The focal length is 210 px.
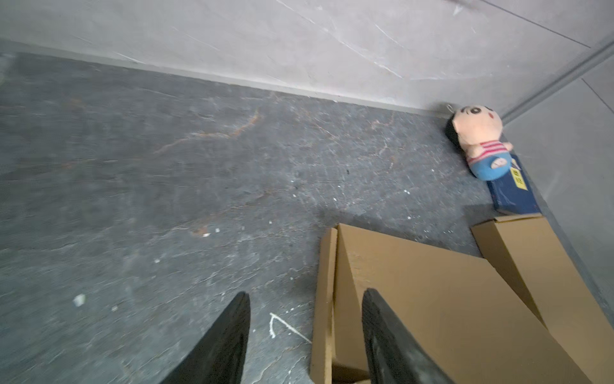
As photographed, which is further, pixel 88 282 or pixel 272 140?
pixel 272 140

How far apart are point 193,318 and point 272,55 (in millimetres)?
413

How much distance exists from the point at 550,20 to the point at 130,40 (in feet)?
2.642

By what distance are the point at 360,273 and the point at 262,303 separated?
13.0 centimetres

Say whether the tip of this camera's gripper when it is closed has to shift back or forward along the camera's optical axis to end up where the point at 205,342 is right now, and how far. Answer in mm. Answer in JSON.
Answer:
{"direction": "back", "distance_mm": 29}

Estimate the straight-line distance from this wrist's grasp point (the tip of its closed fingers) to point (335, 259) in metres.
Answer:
0.188

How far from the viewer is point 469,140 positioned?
50.0cm

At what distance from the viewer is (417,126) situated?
53.9cm

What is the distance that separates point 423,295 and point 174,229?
0.315 meters

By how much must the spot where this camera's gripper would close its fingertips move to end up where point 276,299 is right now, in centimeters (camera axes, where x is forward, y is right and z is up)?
(18.5, -3.8, -9.1)

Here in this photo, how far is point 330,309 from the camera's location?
24.4cm

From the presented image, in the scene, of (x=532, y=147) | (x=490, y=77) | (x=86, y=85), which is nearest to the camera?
(x=86, y=85)

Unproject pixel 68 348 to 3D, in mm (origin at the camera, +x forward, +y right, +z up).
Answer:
(206, -228, -149)

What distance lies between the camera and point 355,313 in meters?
0.209

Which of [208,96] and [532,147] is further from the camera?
[532,147]

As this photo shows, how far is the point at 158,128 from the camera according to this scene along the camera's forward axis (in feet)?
1.073

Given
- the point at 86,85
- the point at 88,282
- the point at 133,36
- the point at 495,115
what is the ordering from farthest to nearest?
the point at 495,115, the point at 133,36, the point at 86,85, the point at 88,282

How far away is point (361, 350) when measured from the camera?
18.8 centimetres

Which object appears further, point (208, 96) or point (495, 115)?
point (495, 115)

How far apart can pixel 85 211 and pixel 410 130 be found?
60.2 centimetres

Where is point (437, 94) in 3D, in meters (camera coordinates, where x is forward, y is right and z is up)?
(0.571, 0.350, 0.216)

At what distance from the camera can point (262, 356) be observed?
0.817ft

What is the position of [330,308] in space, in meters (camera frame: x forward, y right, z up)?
(0.245, 0.028, -0.135)

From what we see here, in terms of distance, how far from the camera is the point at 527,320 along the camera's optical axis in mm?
278

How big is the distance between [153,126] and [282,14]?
0.873 ft

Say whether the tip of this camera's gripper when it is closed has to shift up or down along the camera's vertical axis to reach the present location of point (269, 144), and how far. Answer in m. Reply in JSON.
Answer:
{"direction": "up", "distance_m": 0.112}

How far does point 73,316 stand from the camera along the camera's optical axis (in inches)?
8.50
